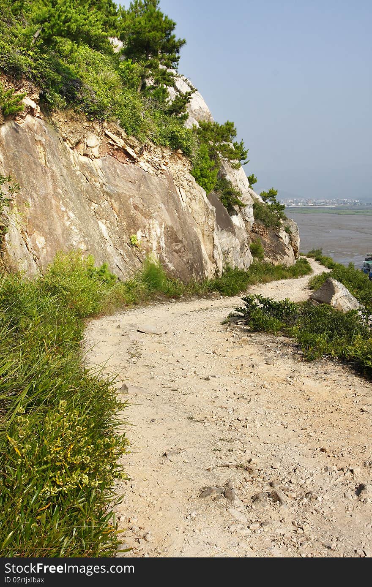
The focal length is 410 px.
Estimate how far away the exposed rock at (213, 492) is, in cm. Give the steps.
Edges: (199, 494), (224, 492)
Actual size ≈ 21.4 cm
Size in pixels = √((224 - 199)² + (494 - 492)²) = 25 px
Distance = focal length × actual size / size in pixels = 410 × 21.4 / 25 = 351.0 cm
